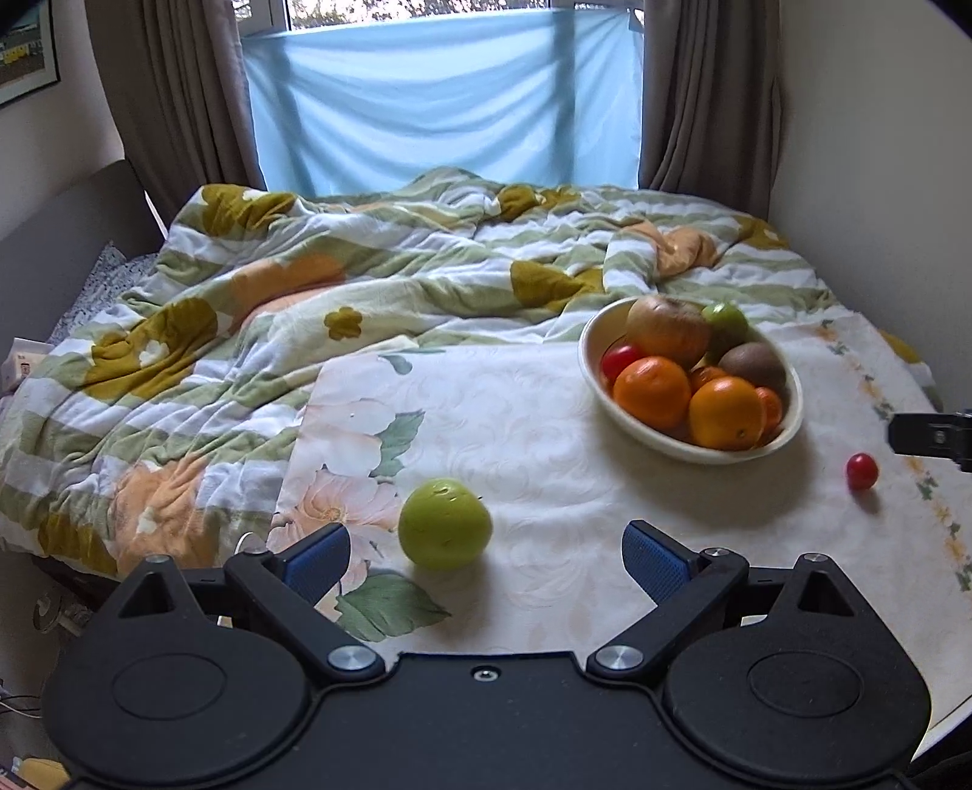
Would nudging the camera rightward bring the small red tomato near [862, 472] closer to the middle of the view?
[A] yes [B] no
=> A
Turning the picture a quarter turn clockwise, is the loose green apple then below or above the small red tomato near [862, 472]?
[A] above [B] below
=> A
